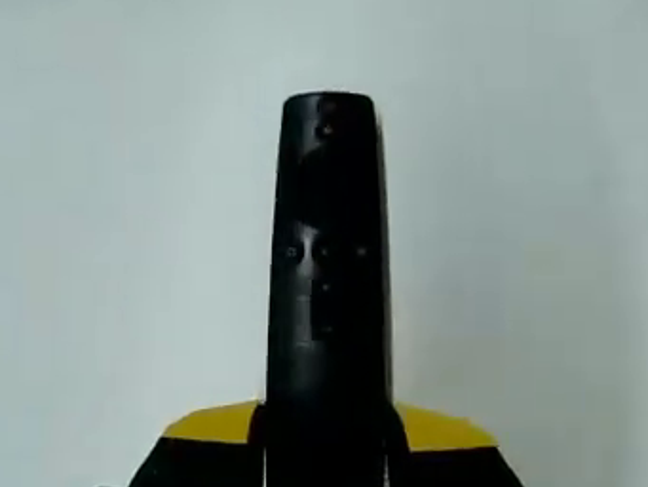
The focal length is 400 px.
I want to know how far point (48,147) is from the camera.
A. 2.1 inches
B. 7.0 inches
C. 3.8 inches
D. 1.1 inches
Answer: B.
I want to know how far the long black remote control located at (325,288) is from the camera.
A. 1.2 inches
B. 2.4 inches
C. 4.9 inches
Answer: C.
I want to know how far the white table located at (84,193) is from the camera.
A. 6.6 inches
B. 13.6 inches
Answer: A.
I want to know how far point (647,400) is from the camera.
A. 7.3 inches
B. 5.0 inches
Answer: B.
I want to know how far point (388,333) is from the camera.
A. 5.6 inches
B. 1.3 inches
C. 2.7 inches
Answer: A.
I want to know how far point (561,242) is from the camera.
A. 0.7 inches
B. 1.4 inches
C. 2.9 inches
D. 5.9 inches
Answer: D.
